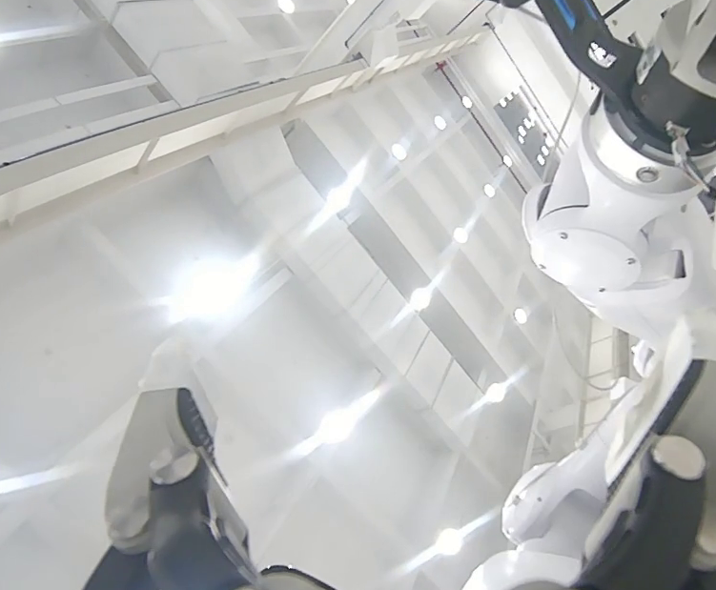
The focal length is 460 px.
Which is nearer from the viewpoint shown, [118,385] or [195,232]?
[118,385]

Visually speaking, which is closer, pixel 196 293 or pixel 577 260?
pixel 577 260

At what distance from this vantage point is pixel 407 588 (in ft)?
11.873

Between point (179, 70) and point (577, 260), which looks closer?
point (577, 260)

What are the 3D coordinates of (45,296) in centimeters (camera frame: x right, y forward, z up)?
(-191.4, 287.5, -0.2)

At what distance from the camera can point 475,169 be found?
665.8cm

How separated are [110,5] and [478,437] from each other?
17.436ft

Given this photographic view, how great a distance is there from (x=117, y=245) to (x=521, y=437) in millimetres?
4554

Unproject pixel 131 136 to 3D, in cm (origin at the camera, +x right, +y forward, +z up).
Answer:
(-144.4, 301.5, 102.4)

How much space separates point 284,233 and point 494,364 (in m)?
2.935

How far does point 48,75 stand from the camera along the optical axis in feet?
11.910

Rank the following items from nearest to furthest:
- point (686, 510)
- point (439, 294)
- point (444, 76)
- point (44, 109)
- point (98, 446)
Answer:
point (686, 510)
point (98, 446)
point (44, 109)
point (439, 294)
point (444, 76)

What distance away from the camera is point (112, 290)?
10.277 feet

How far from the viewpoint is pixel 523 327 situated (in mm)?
6055

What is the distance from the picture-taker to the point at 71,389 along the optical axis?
2.743m

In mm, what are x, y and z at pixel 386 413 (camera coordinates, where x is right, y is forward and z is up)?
(287, 4322, -1097)

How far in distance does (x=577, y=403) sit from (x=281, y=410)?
4.168m

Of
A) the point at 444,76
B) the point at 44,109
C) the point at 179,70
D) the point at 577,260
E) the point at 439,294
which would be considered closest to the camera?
the point at 577,260

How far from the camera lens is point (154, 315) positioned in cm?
326.7

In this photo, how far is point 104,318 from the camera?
9.921 feet

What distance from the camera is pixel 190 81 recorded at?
3989 mm

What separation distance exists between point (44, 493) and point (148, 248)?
68.96 inches

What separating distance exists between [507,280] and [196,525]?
21.436ft
